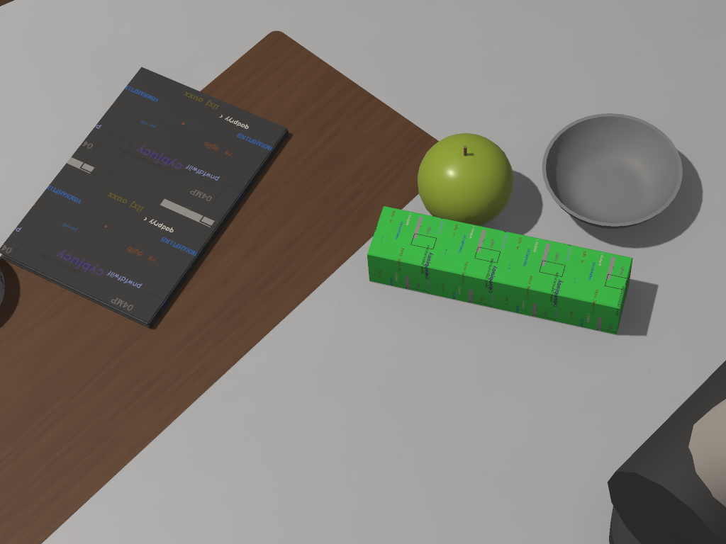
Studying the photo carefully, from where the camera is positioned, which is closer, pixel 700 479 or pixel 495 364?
pixel 700 479

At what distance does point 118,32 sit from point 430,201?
350 mm

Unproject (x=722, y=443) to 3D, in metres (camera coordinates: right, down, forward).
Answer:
(0.217, 0.103, 1.070)

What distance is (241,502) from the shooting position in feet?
4.261

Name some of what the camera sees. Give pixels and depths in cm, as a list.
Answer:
- book (144, 196): 144.0 cm
- box (500, 269): 134.9 cm

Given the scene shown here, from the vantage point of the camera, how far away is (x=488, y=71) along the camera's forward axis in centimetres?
150.4

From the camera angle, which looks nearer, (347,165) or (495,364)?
(495,364)

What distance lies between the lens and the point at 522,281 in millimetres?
1343

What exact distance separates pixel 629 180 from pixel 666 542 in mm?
369

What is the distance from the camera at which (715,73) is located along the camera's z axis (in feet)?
4.890

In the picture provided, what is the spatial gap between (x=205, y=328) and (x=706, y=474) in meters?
0.445

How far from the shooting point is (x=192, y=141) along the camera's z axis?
1.468 meters

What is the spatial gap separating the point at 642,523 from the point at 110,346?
1.460 ft

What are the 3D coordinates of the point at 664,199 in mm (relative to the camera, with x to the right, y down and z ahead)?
(237, -57, 1400)

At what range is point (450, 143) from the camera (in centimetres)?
138.3

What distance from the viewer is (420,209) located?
1431 mm

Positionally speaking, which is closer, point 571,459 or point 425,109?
point 571,459

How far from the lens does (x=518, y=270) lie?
4.422ft
